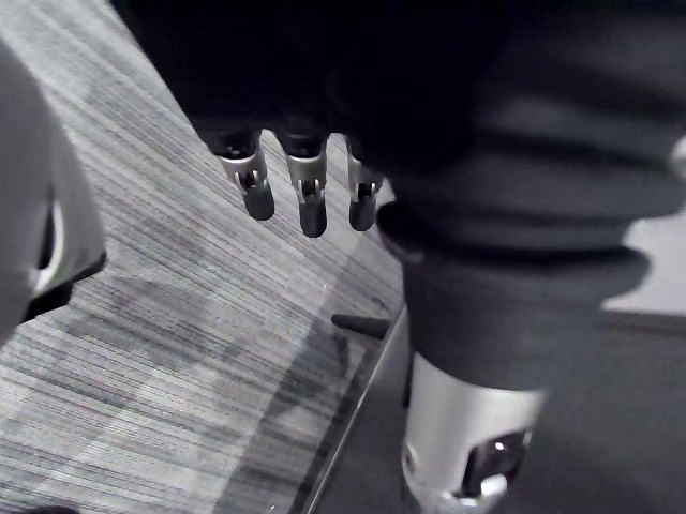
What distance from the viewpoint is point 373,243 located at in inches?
27.30

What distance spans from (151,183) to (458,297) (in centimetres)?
53.2

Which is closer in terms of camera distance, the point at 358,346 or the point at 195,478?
the point at 195,478

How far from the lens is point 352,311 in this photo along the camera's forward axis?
666 millimetres

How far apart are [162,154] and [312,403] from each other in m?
0.494

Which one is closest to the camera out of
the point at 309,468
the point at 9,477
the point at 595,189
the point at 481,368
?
the point at 595,189

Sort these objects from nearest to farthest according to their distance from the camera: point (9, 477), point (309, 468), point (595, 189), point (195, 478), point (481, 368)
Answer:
point (595, 189), point (481, 368), point (9, 477), point (195, 478), point (309, 468)

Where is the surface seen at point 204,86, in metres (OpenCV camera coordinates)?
(-0.034, -0.042, 0.074)

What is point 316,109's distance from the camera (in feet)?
0.245

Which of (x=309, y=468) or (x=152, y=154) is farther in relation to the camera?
(x=309, y=468)

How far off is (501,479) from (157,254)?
0.518 meters

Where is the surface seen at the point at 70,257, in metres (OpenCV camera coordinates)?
(-0.181, -0.007, 0.210)

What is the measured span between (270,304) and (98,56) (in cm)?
43.1

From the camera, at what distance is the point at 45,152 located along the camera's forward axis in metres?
0.167

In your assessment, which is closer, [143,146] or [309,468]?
[143,146]

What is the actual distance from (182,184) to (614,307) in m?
0.550

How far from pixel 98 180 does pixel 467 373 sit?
0.546 m

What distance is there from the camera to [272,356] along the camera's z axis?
1.913 ft

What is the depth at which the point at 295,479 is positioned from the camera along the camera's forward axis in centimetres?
61.0

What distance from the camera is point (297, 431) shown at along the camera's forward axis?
0.610m

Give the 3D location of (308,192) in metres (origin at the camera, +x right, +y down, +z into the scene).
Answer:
(-0.021, -0.036, 0.154)

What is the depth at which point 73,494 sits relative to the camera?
44.1cm

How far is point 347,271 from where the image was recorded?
66.1 centimetres
